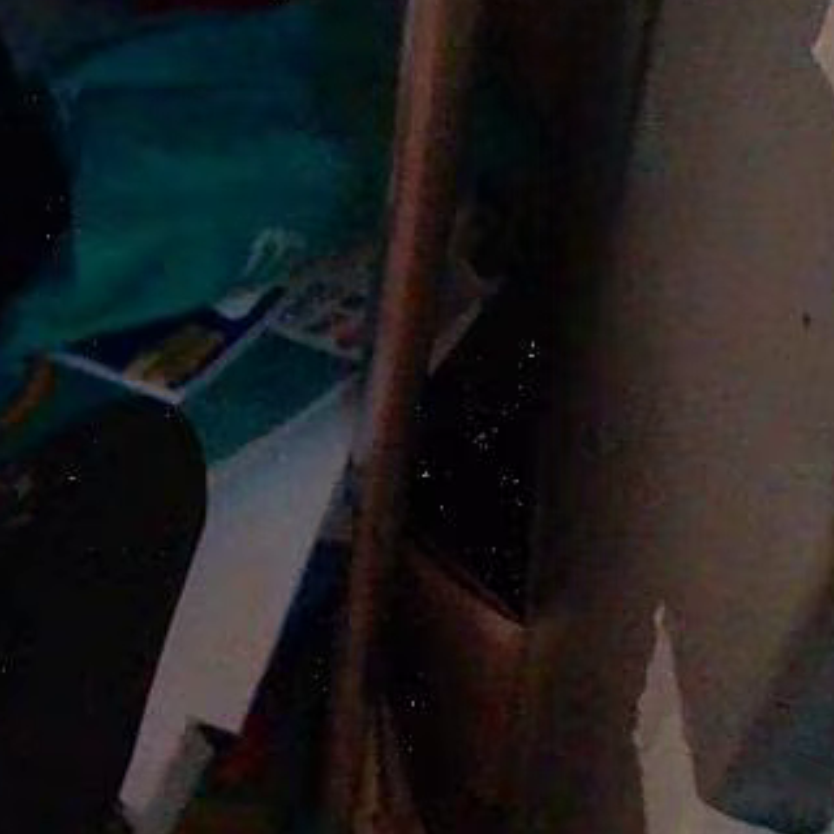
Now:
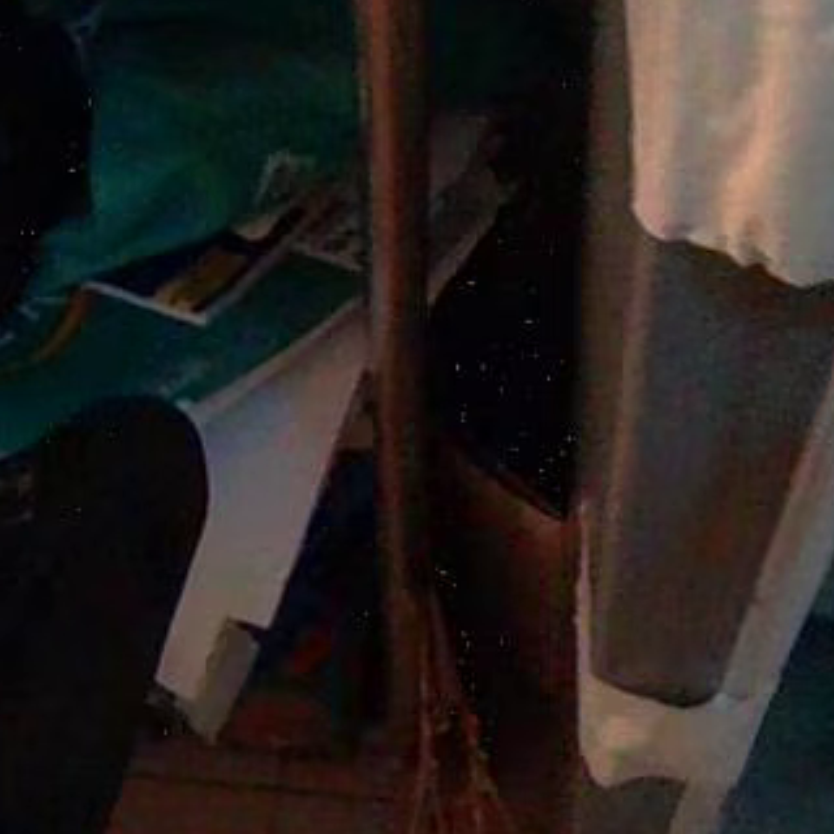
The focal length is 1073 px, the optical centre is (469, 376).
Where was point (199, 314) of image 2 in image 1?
[174, 391]
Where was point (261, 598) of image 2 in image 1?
[228, 696]
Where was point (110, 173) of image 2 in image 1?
[92, 238]
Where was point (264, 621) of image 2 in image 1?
[230, 723]
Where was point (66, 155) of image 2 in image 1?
[42, 217]
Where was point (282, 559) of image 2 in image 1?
[253, 657]
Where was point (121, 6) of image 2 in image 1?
[108, 71]
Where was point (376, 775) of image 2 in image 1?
out of view
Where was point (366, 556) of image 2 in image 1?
[317, 657]
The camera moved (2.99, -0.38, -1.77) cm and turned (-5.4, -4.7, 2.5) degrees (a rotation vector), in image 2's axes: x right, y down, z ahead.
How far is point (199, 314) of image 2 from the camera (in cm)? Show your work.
In image 1: (174, 391)
Lens distortion: small
With the camera's turn undone = (174, 391) rotated by (5.4, 4.7, -2.5) degrees = (265, 301)
Shift in x = 265 - 199 = 66 px
Pixels from centre = 265 - 469 = -204 px
Depth = (focal length · move right - pixels from centre · move ahead) / shift = (1073 · 2.99 - (-204) · (-1.77)) / 66 = (3208.27 - 361.08) / 66 = 2847.19 / 66 = 43.1 cm
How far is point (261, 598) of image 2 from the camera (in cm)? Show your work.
In image 1: (228, 696)
Lens distortion: small
With the camera's turn undone = (228, 696) rotated by (5.4, 4.7, -2.5) degrees = (335, 593)
Shift in x = 335 - 261 = 74 px
Pixels from centre = 335 - 469 = -134 px
Depth = (focal length · move right - pixels from centre · move ahead) / shift = (1073 · 2.99 - (-134) · (-1.77)) / 74 = (3208.27 - 237.18) / 74 = 2971.09 / 74 = 40.1 cm
